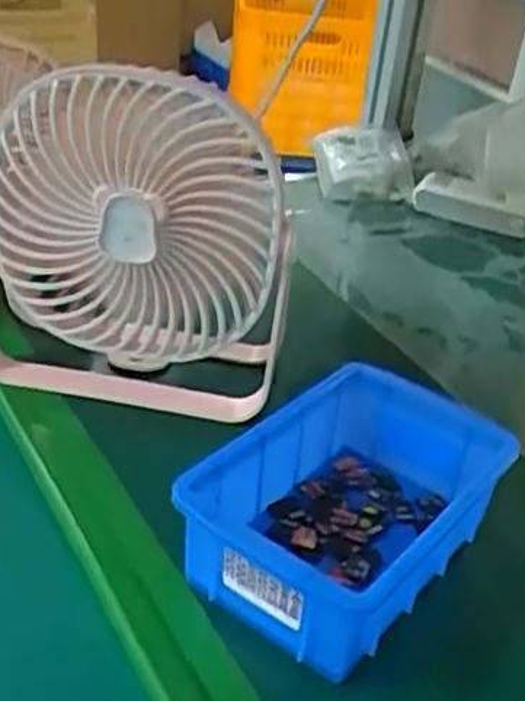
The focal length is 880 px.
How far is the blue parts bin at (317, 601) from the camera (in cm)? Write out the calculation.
Edge pixels: (429, 389), (233, 615)
Actual span ≈ 13.3 cm
Span in the image = √((429 - 233)² + (615 - 389)²) = 299 px
Distance = focal length · actual span / span in the image = 880 · 13.3 / 299 = 39.1 cm
